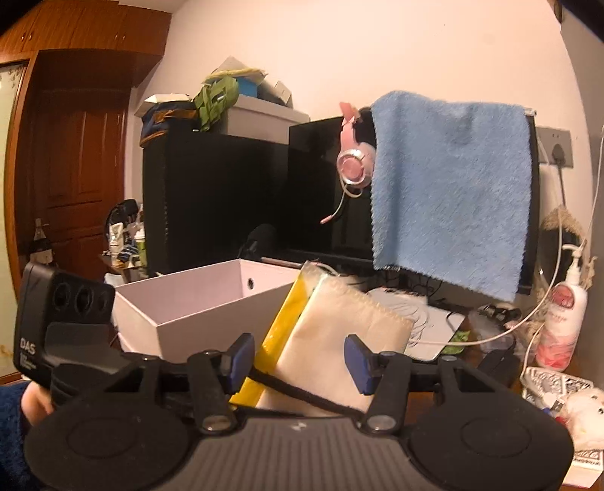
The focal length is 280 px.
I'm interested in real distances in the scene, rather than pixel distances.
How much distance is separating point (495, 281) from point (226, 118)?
697 millimetres

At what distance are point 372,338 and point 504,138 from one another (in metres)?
0.489

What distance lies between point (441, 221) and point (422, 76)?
42.3cm

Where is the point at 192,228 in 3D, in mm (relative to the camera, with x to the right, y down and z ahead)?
(-240, -101, 589)

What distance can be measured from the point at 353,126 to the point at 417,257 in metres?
0.299

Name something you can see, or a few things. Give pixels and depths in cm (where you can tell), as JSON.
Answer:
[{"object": "blue towel", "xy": [449, 189], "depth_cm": 45.8}, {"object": "lotion bottle", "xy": [563, 317]}, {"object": "band", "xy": [302, 395]}, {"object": "white open box", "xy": [196, 302], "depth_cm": 52.3}]

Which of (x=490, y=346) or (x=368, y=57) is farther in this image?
(x=368, y=57)

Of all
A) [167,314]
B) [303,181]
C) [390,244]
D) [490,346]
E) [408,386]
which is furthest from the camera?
[303,181]

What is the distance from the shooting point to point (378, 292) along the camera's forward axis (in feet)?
1.942

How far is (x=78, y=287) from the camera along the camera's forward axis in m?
0.144

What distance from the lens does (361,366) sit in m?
0.103

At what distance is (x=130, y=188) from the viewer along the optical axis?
204.0cm

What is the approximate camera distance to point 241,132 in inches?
25.07

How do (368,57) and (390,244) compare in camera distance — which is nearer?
(390,244)

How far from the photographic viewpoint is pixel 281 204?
747mm

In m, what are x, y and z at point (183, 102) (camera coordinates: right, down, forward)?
(-0.283, -0.415, 0.546)

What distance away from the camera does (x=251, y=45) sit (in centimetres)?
89.0

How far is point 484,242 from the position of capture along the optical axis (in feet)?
1.444
